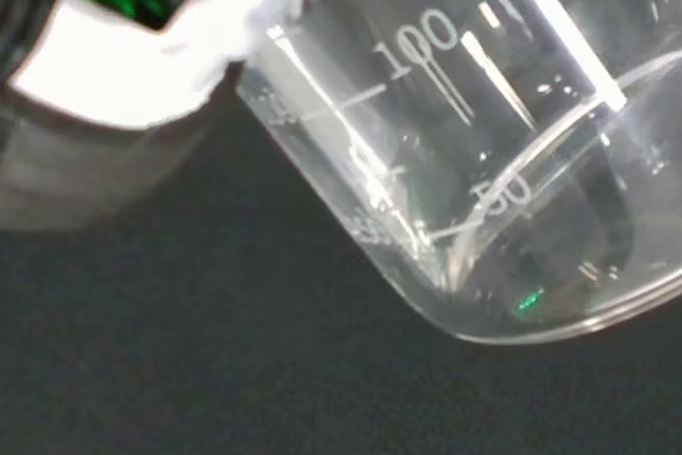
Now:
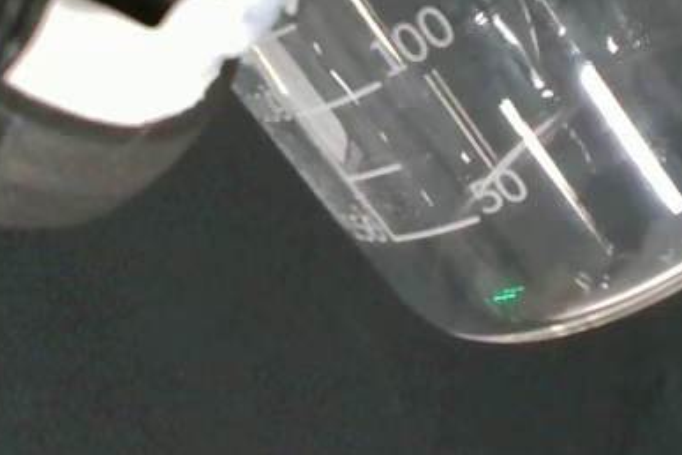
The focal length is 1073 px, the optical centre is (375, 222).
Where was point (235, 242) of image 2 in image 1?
[325, 299]
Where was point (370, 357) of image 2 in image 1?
[473, 418]
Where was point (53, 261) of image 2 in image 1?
[142, 321]
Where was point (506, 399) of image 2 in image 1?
out of view
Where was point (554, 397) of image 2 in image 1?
out of view
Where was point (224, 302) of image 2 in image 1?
[316, 361]
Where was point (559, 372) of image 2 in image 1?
out of view
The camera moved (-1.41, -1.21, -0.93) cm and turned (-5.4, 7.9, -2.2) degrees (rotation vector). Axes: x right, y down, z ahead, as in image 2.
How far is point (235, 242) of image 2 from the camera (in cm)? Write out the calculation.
Same point in image 1: (325, 299)
Lens distortion: small
With the camera's turn undone = (325, 299) rotated by (5.4, -7.9, 2.2) degrees = (174, 193)
Parallax in x = 174 − 235 = -61 px
Pixels from centre = 174 − 375 = -201 px
Depth = (focal length × move right − pixels from centre × move ahead) ÷ parallax = (1073 × (-1.41) − (-201) × (-0.93)) ÷ (-61) = (-1512.93 − 186.93) ÷ (-61) = -1699.86 ÷ (-61) = 27.9 cm
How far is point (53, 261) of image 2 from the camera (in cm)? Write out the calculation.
Same point in image 1: (142, 321)
Lens distortion: small
With the camera's turn undone = (142, 321) rotated by (5.4, -7.9, 2.2) degrees = (-19, 209)
Parallax in x = -19 − 53 = -72 px
Pixels from centre = -19 − 375 = -394 px
Depth = (focal length × move right − pixels from centre × move ahead) ÷ parallax = (1073 × (-1.41) − (-394) × (-0.93)) ÷ (-72) = (-1512.93 − 366.42) ÷ (-72) = -1879.35 ÷ (-72) = 26.1 cm
